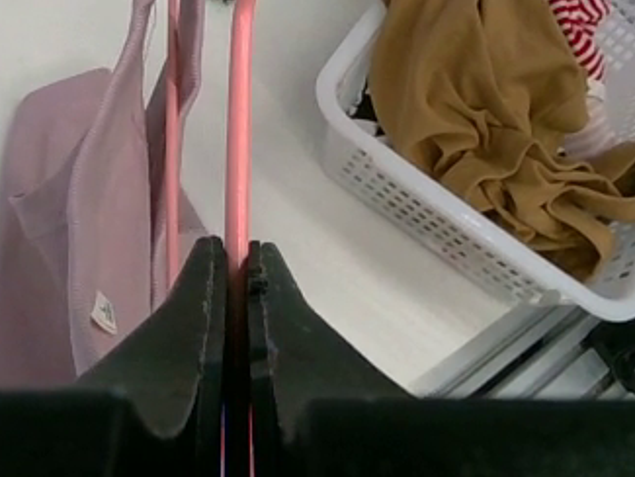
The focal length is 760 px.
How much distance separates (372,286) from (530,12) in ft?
0.75

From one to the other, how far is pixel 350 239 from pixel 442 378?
119 millimetres

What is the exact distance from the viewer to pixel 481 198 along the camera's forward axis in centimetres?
54.3

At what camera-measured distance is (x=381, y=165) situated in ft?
1.62

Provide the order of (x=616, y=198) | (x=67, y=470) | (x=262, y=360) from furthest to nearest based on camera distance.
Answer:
(x=616, y=198)
(x=262, y=360)
(x=67, y=470)

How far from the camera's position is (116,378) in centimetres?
7.9

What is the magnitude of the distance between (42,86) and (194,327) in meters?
0.50

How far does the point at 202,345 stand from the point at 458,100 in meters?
0.46

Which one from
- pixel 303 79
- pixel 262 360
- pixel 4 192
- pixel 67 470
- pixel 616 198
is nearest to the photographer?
pixel 67 470

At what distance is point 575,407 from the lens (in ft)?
0.12

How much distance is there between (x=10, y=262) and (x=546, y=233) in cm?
36.8

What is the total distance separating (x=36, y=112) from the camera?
533 millimetres

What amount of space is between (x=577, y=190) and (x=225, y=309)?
489 mm

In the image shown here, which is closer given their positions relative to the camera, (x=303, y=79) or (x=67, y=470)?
(x=67, y=470)

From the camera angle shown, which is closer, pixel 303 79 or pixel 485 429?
pixel 485 429

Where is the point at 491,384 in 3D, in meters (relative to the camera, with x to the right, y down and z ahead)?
(0.126, 0.105, 0.582)

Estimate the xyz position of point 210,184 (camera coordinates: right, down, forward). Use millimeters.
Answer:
(-80, -40, 562)

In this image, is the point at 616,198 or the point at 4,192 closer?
the point at 4,192

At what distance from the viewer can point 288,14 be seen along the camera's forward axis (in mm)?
658

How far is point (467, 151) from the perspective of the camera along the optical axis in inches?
21.42

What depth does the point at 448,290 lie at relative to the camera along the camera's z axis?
23.66 inches

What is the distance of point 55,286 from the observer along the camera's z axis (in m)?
0.48

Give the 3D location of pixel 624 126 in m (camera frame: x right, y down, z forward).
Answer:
(0.276, -0.102, 0.702)
